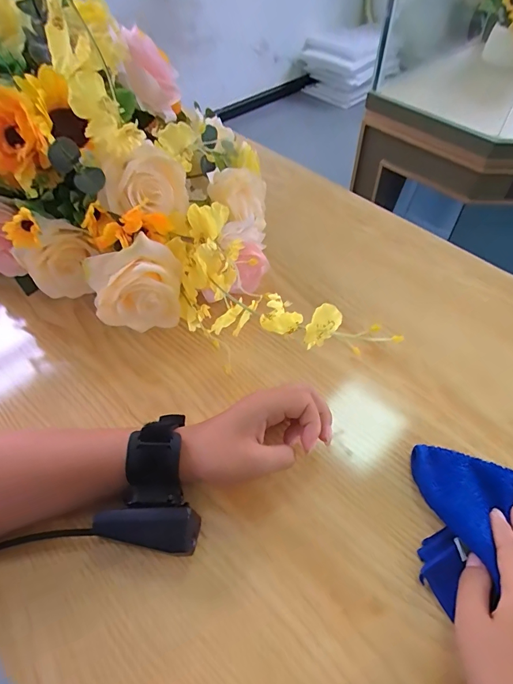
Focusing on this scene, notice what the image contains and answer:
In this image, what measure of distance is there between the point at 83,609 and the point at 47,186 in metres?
0.36

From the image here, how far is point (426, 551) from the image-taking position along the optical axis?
269 millimetres

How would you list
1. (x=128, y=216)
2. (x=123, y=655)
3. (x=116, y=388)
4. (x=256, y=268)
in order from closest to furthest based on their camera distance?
1. (x=123, y=655)
2. (x=128, y=216)
3. (x=116, y=388)
4. (x=256, y=268)

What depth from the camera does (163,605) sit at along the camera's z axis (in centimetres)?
26.5

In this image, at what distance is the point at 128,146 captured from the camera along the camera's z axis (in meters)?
0.38

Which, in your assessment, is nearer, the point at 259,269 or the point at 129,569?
the point at 129,569

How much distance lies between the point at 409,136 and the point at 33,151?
76.5 cm

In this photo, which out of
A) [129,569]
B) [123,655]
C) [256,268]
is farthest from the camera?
[256,268]

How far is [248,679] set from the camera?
233 mm

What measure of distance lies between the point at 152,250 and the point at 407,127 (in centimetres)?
73.0

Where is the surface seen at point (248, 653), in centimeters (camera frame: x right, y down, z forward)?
(-0.5, 21.1, 24.2)

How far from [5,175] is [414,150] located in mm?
803

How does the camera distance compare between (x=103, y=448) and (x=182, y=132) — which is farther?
(x=182, y=132)

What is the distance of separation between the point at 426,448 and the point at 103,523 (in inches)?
10.29

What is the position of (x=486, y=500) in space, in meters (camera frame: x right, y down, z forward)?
(0.181, 0.125, 0.278)

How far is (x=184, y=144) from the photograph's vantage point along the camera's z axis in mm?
392

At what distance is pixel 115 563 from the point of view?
0.932 feet

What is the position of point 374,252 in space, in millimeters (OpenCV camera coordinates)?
(153, -112, 490)

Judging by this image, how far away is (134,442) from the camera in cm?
27.1

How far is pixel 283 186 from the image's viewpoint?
23.55 inches

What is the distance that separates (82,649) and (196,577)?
8.3cm

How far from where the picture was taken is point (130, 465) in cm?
27.2

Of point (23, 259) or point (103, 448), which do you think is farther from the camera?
point (23, 259)
